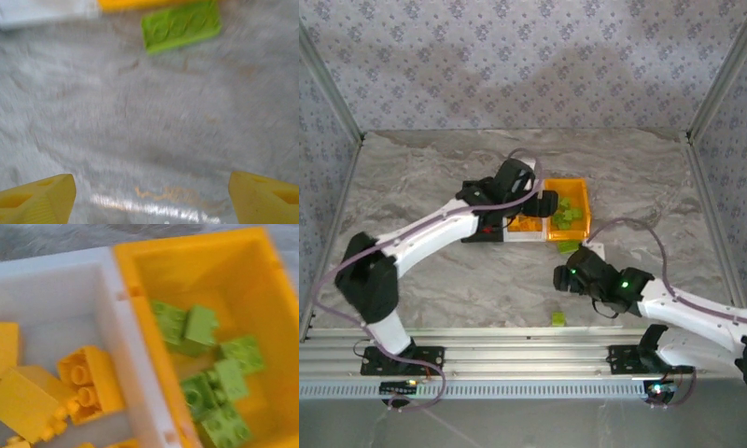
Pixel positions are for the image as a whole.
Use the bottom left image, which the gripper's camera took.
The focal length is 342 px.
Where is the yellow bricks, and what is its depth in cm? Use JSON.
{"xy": [51, 402], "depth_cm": 20.5}
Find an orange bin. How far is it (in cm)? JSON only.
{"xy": [295, 354], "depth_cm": 25.7}
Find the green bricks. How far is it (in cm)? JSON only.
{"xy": [212, 394], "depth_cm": 26.1}
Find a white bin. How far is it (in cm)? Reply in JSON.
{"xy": [21, 293], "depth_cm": 21.0}
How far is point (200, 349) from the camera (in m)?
0.275
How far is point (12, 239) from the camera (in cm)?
27.7
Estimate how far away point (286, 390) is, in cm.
27.8
